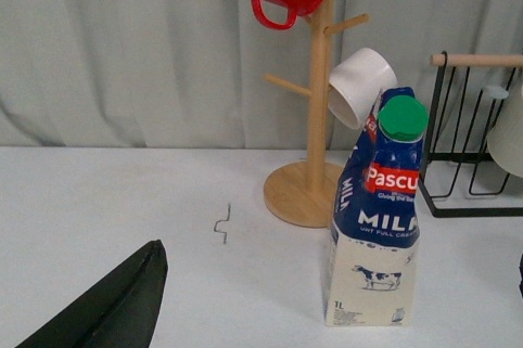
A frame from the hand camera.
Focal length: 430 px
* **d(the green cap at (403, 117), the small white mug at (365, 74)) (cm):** 19
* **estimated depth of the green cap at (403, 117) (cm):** 29
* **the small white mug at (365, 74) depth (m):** 0.47
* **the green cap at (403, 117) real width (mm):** 33
